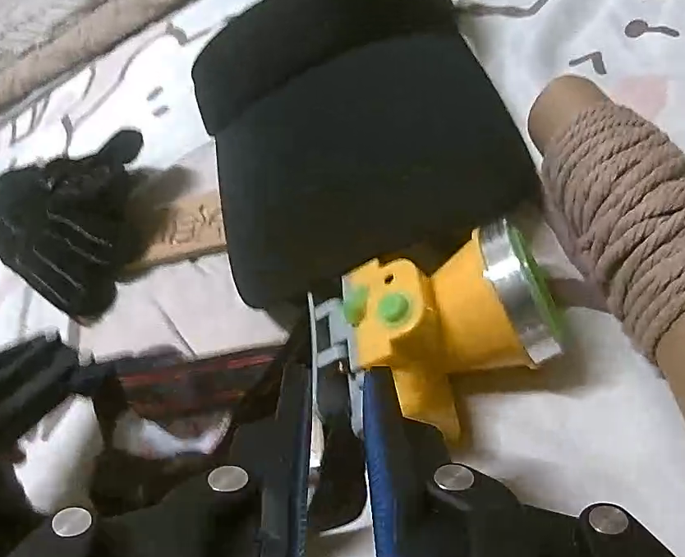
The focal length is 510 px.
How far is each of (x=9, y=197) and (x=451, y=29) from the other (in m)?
0.405

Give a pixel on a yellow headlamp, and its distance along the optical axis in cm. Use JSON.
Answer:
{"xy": [439, 336], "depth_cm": 15.6}

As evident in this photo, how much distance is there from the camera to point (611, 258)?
0.488ft

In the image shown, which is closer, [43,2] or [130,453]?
[130,453]

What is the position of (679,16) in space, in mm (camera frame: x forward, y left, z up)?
(224, -204, 154)

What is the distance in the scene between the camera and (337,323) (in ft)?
0.561

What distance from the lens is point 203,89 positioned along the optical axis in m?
0.273

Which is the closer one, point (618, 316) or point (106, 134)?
point (618, 316)

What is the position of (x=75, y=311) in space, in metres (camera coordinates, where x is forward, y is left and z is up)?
(0.298, 0.173, -0.023)

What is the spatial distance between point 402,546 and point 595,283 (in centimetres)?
13.0

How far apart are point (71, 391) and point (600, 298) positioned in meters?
0.230

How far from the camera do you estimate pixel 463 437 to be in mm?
170

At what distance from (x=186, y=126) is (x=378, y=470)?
0.363 m

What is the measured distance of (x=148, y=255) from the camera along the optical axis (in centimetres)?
30.5

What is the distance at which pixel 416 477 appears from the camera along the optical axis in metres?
0.081

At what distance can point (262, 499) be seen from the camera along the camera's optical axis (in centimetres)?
7.7

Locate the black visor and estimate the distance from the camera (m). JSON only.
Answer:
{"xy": [356, 137], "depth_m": 0.215}

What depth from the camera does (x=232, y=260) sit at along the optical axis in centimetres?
24.5

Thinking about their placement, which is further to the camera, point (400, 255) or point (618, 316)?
point (400, 255)
